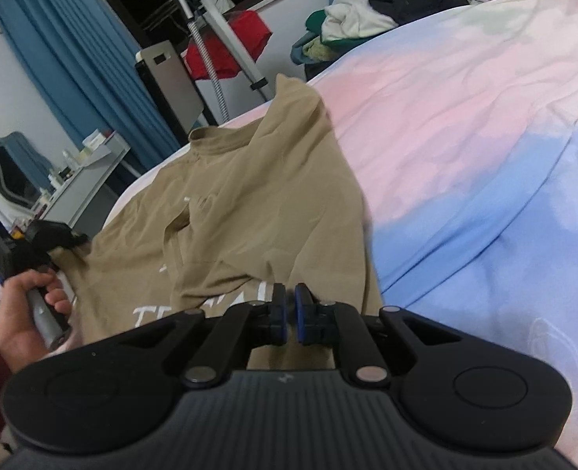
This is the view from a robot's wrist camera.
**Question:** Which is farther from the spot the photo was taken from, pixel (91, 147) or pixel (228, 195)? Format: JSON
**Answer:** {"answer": "pixel (91, 147)"}

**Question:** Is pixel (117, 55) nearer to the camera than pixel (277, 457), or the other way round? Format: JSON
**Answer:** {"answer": "pixel (277, 457)"}

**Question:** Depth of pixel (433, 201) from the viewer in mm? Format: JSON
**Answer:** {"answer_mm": 201}

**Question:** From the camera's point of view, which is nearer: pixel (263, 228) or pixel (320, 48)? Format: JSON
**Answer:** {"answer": "pixel (263, 228)"}

